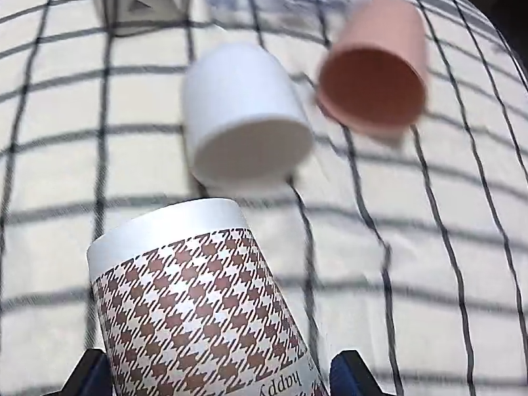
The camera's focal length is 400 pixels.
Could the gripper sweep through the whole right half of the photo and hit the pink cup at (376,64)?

yes

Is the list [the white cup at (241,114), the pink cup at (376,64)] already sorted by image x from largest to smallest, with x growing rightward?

no

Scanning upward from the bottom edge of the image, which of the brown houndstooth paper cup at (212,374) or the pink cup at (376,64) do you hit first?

the brown houndstooth paper cup

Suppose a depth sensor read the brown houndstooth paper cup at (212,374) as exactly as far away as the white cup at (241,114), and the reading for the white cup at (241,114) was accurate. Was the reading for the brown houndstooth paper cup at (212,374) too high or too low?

too high

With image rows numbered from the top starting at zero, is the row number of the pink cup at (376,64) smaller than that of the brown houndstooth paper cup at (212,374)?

yes

